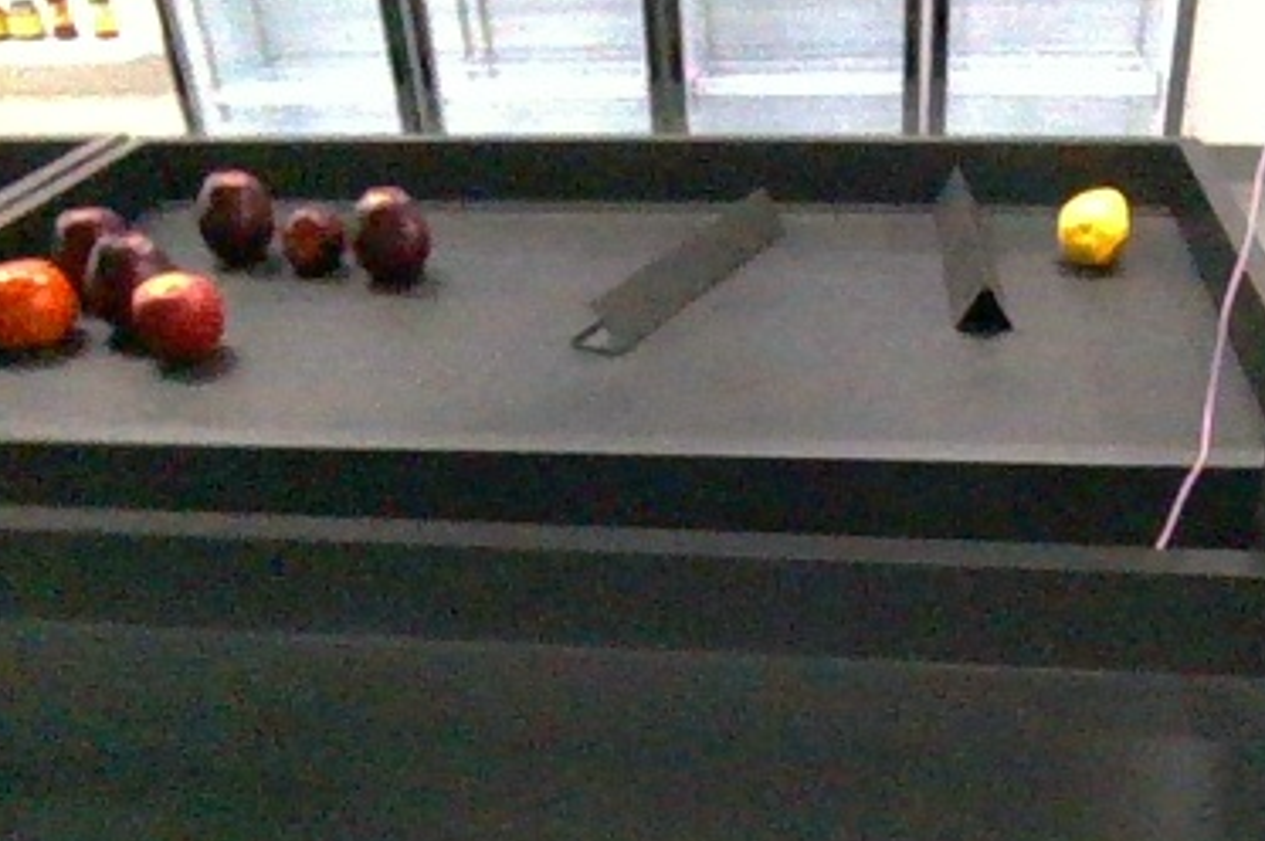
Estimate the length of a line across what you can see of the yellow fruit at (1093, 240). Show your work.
Physical size ≈ 8.2 cm
Opposite edges: (1093, 188), (1093, 272)
Apparent size = 272 - 188 = 84 px
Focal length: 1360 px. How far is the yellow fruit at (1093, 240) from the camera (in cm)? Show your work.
Distance = focal length × physical size / apparent size = 1360 × 8.2 / 84 = 132.8 cm
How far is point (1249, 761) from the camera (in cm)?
72.1
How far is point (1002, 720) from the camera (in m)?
0.750
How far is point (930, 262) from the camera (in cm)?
133.9
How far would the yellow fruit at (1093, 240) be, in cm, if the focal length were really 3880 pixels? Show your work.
Distance = focal length × physical size / apparent size = 3880 × 8.2 / 84 = 378.8 cm
